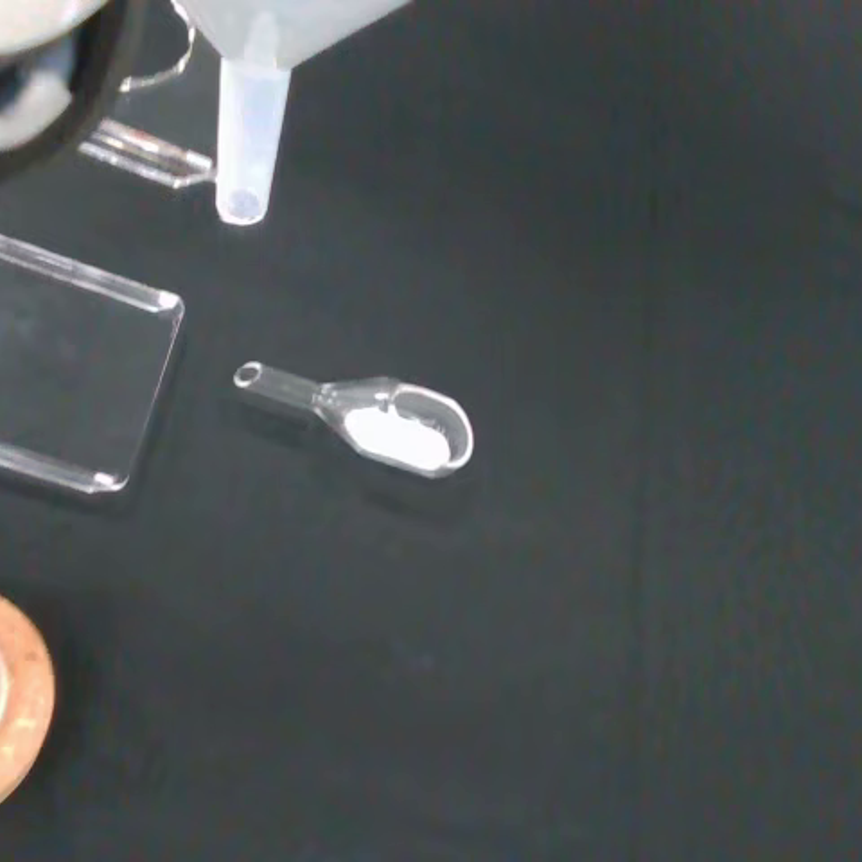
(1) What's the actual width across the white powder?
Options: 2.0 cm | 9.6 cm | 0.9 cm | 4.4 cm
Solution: 2.0 cm
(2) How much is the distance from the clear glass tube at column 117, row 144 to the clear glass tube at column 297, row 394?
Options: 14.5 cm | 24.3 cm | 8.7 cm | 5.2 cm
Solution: 14.5 cm
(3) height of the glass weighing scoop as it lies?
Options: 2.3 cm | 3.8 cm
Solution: 2.3 cm
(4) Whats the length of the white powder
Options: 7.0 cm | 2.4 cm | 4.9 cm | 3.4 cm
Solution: 4.9 cm
